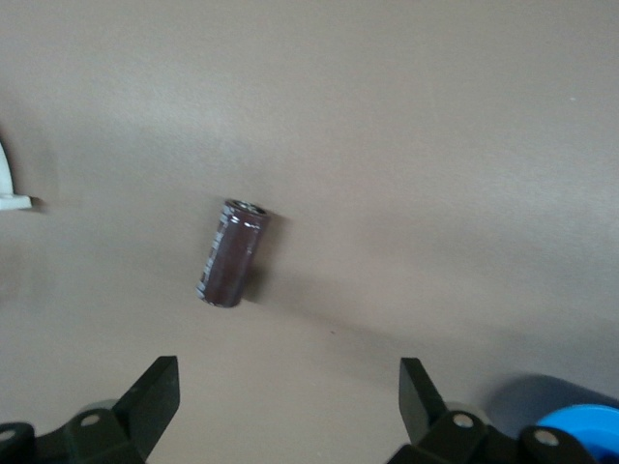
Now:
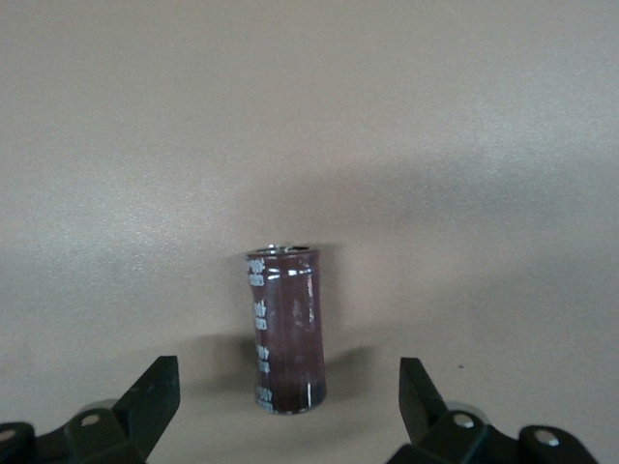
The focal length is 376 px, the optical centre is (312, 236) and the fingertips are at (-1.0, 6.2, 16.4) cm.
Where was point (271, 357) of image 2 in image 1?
[212, 267]
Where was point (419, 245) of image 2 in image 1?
[343, 241]
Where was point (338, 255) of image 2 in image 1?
[283, 225]
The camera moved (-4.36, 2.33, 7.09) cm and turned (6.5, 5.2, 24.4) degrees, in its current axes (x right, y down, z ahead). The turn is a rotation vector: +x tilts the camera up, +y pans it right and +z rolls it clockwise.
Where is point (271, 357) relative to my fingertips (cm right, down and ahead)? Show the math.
In image 1: (212, 267)
Lens distortion: small
Corrected for the turn = (212, 267) rotated by (-6.5, -5.2, -24.4) degrees = (205, 359)
Shift in x = 205 − 271 = -66 px
Pixels from centre = 205 − 312 = -107 px
Depth = (focal length × move right − pixels from centre × move ahead) ÷ shift = (376 × (-4.36) − (-107) × 7.09) ÷ (-66) = (-1639.36 − (-758.63)) ÷ (-66) = -880.73 ÷ (-66) = 13.3 cm
Right of the camera = (x − centre x) × depth ÷ focal length = (271 − 312) × 13.3 ÷ 376 = -1.5 cm
Down from the camera = (y − centre y) × depth ÷ focal length = (357 − 236) × 13.3 ÷ 376 = 4.3 cm
Offset = (right, down, depth) − fingertips = (-1.5, 4.3, 13.3) − (-1.0, 6.2, 16.4) = (-0.5, -1.9, -3.1) cm
Would the fingertips close on that exact spot? no
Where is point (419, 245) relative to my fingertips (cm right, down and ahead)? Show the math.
In image 1: (343, 241)
Lens distortion: small
Corrected for the turn = (343, 241) rotated by (-6.5, -5.2, -24.4) degrees = (318, 276)
Shift in x = 318 − 419 = -101 px
Pixels from centre = 318 − 312 = 6 px
Depth = (focal length × move right − pixels from centre × move ahead) ÷ shift = (376 × (-4.36) − 6 × 7.09) ÷ (-101) = (-1639.36 − 42.54) ÷ (-101) = -1681.9 ÷ (-101) = 16.7 cm
Right of the camera = (x − centre x) × depth ÷ focal length = (419 − 312) × 16.7 ÷ 376 = 4.8 cm
Down from the camera = (y − centre y) × depth ÷ focal length = (245 − 236) × 16.7 ÷ 376 = 0.4 cm
Offset = (right, down, depth) − fingertips = (4.8, 0.4, 16.7) − (-1.0, 6.2, 16.4) = (5.8, -5.8, 0.3) cm
Would the fingertips close on that exact spot? no
